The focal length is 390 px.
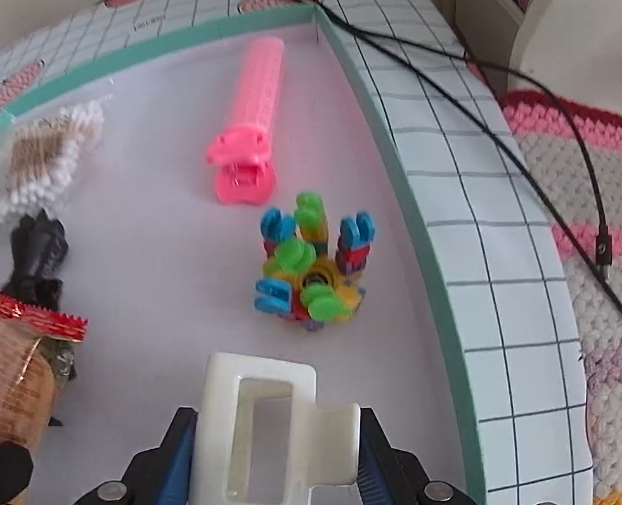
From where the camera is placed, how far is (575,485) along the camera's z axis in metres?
0.118

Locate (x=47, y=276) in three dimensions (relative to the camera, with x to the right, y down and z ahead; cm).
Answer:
(-12.5, 0.7, 15.6)

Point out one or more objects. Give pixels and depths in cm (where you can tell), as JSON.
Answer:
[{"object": "white plastic clip", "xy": [270, 433]}, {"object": "black cable", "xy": [603, 248]}, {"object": "teal-rimmed tray", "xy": [428, 274], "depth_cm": 13.8}]

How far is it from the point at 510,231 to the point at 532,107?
0.095 m

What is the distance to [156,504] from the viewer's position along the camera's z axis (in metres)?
0.065

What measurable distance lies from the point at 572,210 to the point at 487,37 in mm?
245

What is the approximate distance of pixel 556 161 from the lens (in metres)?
0.195

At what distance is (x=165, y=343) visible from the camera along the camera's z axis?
0.496ft

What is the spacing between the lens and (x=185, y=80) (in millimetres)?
224

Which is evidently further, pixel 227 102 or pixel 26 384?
pixel 227 102

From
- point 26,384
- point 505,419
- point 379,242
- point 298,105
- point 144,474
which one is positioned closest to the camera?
point 144,474

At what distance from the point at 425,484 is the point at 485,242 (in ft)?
0.396

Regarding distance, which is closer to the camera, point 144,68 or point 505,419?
point 505,419

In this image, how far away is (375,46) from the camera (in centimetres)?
23.3

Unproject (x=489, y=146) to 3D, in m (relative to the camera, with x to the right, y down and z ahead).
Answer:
(0.098, -0.061, 0.193)

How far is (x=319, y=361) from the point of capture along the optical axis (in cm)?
14.6

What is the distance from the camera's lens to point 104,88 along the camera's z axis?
224 millimetres
